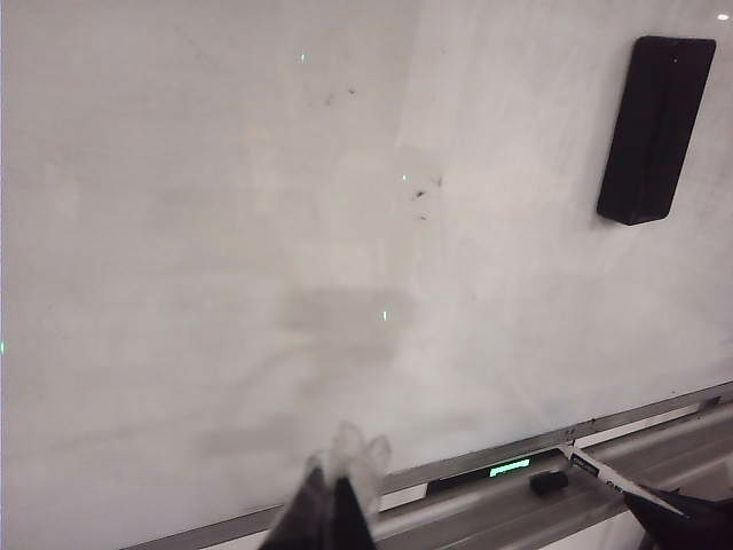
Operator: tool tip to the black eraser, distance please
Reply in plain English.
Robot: Distance from the fingertips to the black eraser: 30.5 cm.
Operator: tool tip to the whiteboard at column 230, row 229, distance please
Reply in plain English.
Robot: Distance from the fingertips to the whiteboard: 12.9 cm.
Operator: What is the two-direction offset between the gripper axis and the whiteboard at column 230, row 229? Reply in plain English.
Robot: The gripper should go 5.8 cm to the left and 7.7 cm up.
